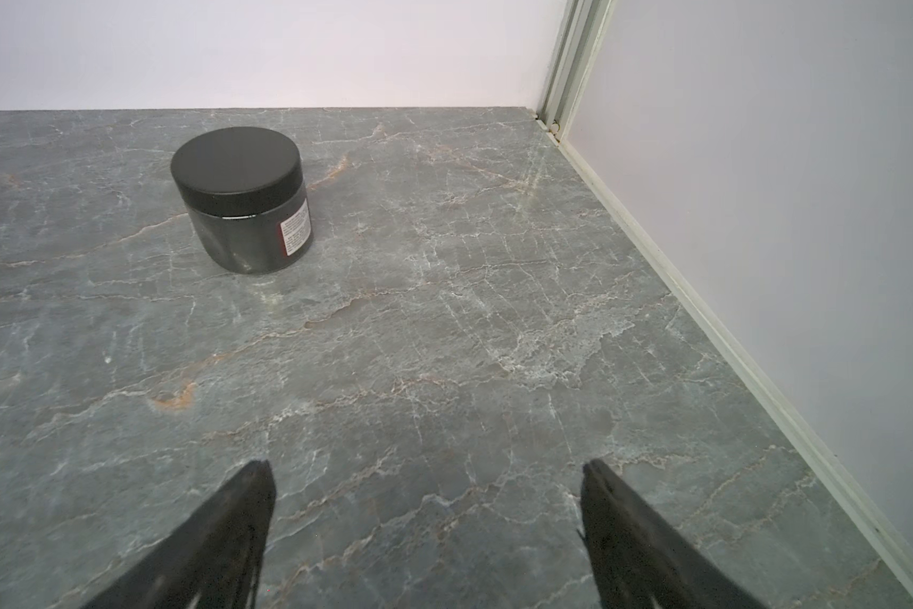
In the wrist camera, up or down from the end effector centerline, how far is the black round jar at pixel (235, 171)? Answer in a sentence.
Nudge it 50 mm up.
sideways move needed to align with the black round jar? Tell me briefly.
Close to 106 mm to the left.
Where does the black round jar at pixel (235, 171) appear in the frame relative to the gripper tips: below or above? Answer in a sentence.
In the frame, the black round jar at pixel (235, 171) is above the gripper tips.
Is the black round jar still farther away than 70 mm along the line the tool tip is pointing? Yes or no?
Yes.
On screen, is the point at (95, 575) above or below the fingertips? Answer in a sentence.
The point at (95, 575) appears below the fingertips in the photo.
